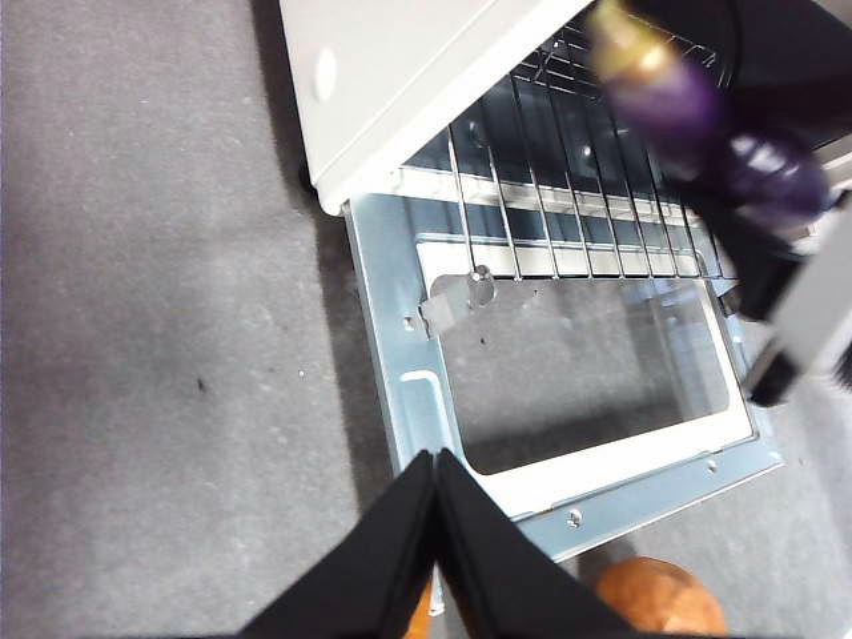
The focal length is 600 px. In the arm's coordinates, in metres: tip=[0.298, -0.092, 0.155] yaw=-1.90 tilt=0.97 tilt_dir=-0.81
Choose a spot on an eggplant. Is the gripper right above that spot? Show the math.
Eggplant: at (692, 112)
Going straight down, the gripper lands at: (235, 537)
Offset right in the picture ≈ 0.131 m
Offset up in the picture ≈ 0.166 m
Picture right, in the arm's axes = (cos(yaw), sin(yaw)) = (cos(-1.90), sin(-1.90)) = (-0.323, -0.946)
Picture up, in the arm's axes = (-sin(yaw), cos(yaw)) = (0.946, -0.323)
Move = offset right × picture right + offset up × picture up = 0.131 × (-0.323, -0.946) + 0.166 × (0.946, -0.323) = (0.115, -0.178) m
New position = tip + move = (0.298, -0.092) + (0.115, -0.178) = (0.413, -0.270) m
Distance to move = √(0.115² + (-0.178)²) = 0.212 m
Lined up (within 0.02 m)? 0.212 ≥ 0.02, so no
